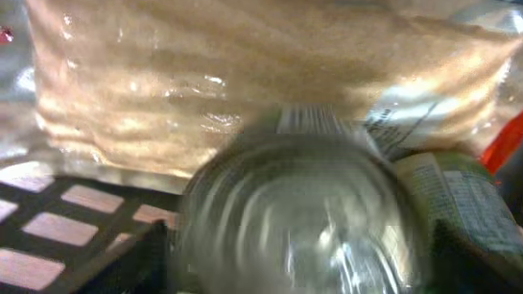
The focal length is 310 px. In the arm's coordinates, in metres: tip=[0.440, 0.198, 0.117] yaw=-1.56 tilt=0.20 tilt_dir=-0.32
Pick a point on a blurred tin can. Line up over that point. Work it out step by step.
Blurred tin can: pixel (297, 208)
Going straight down, the gripper lands at: (301, 235)
Error right in the image ≈ -0.002 m
Error up in the image ≈ 0.018 m
Image right, in the arm's axes = (cos(yaw), sin(yaw)) = (cos(-1.56), sin(-1.56)) = (0.011, -1.000)
Image up, in the arm's axes = (-sin(yaw), cos(yaw)) = (1.000, 0.011)
Move = error right × image right + error up × image up = -0.002 × (0.011, -1.000) + 0.018 × (1.000, 0.011) = (0.018, 0.002) m
New position = tip + move = (0.440, 0.198) + (0.018, 0.002) = (0.458, 0.200) m
Length of the move = √(0.018² + 0.002²) = 0.018 m
Lined up before moving (within 0.02 m)? 0.018 < 0.02, so yes
